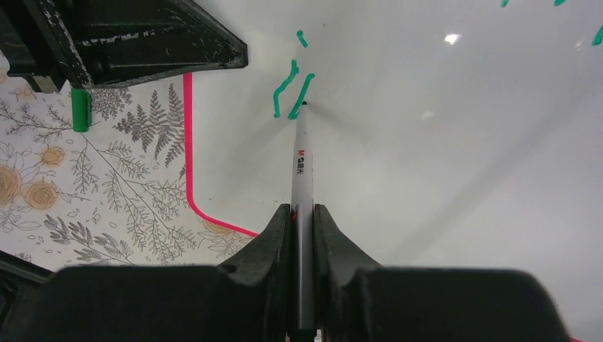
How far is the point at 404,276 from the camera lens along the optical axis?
0.034m

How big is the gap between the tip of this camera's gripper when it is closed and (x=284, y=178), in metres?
0.083

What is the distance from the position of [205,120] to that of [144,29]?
0.230 ft

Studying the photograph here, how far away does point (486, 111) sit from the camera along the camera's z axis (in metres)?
0.166

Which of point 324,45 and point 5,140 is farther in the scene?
point 5,140

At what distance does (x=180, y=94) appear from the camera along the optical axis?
30.6cm

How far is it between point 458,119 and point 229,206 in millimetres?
186

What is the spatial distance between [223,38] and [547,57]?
0.523 ft

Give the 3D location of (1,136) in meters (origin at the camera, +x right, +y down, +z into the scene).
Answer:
(-0.292, -0.037, 0.294)

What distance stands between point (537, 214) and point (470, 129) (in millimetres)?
87

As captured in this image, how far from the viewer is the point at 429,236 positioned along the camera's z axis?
0.785 ft

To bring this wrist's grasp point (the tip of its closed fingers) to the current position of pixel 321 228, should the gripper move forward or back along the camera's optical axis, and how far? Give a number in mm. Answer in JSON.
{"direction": "back", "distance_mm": 37}

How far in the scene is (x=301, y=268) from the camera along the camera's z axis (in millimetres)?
102

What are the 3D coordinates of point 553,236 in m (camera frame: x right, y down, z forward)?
(0.175, 0.043, 0.214)

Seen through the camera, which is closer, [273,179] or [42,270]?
[273,179]

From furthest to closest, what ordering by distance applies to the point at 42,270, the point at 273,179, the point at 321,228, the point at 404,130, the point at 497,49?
the point at 42,270 → the point at 273,179 → the point at 404,130 → the point at 497,49 → the point at 321,228

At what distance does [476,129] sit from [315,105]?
0.093 meters

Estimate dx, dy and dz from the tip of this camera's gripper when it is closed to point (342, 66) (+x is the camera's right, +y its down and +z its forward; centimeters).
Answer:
(2.1, -7.7, 1.7)

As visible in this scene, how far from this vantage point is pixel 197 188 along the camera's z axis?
0.839 feet

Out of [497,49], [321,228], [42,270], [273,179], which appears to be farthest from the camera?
[42,270]

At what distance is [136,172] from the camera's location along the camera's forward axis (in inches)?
11.78

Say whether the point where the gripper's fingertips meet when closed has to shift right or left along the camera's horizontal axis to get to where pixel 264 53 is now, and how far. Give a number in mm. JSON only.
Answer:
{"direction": "left", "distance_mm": 22}

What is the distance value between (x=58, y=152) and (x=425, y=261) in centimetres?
35.7

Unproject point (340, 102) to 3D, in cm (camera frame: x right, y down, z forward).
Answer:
(2.1, -4.2, 18.0)

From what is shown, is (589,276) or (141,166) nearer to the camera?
(589,276)

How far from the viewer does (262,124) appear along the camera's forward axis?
202 mm

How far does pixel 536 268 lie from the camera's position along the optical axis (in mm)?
239
